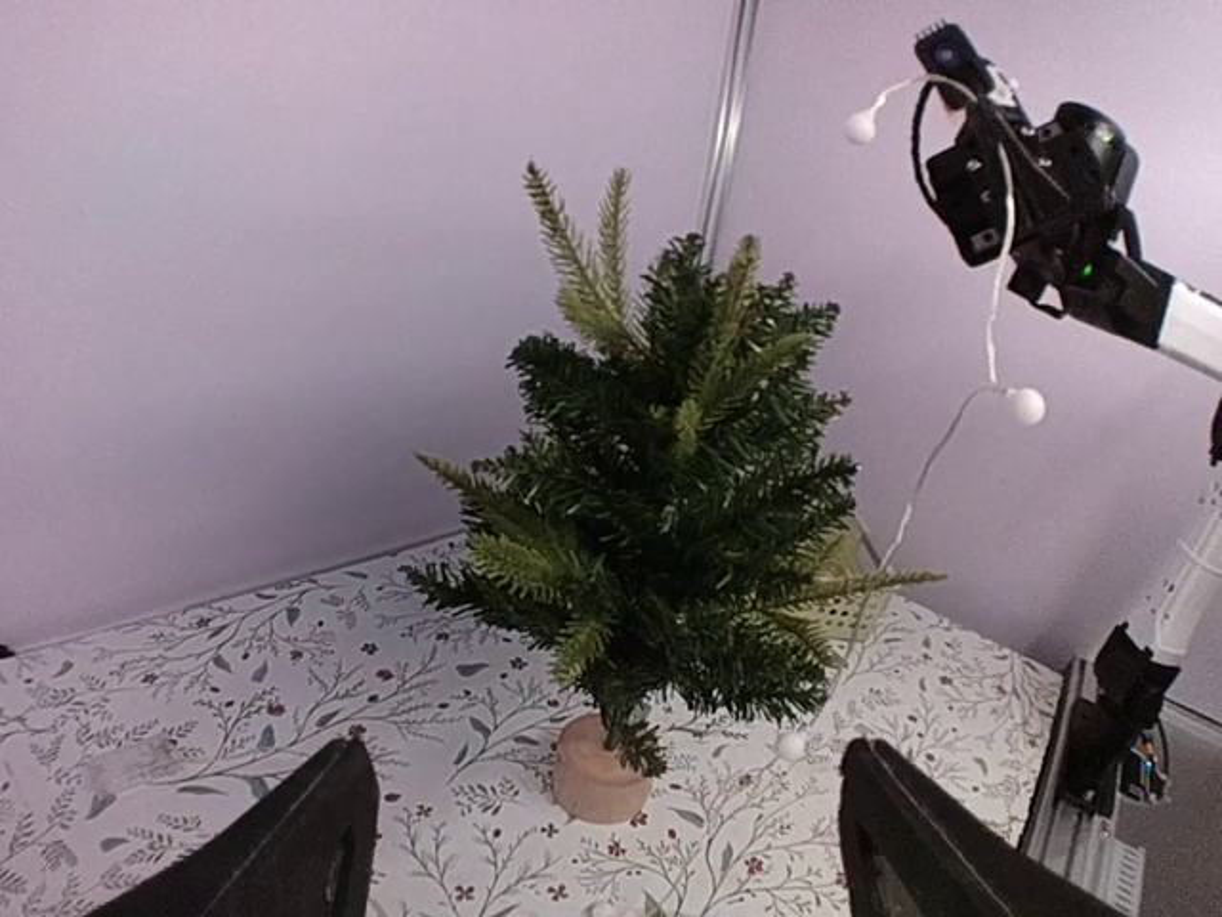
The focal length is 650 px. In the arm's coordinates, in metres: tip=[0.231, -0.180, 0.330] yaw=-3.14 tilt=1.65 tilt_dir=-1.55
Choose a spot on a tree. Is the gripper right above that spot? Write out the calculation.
Tree: at (652, 535)
Where the gripper would land: below the image
Gap right in the image ≈ 0.034 m
Gap up in the image ≈ 0.228 m
Image right, in the arm's axes = (cos(yaw), sin(yaw)) = (cos(-3.14), sin(-3.14)) = (-1.000, -0.002)
Image up, in the arm's axes = (-sin(yaw), cos(yaw)) = (0.002, -1.000)
Move = gap right × image right + gap up × image up = 0.034 × (-1.000, -0.002) + 0.228 × (0.002, -1.000) = (-0.034, -0.228) m
Target = tip + move = (0.231, -0.180) + (-0.034, -0.228) = (0.197, -0.408) m
Distance to move = √((-0.034)² + (-0.228)²) = 0.231 m
Lined up (within 0.02 m)? 0.231 ≥ 0.02, so no
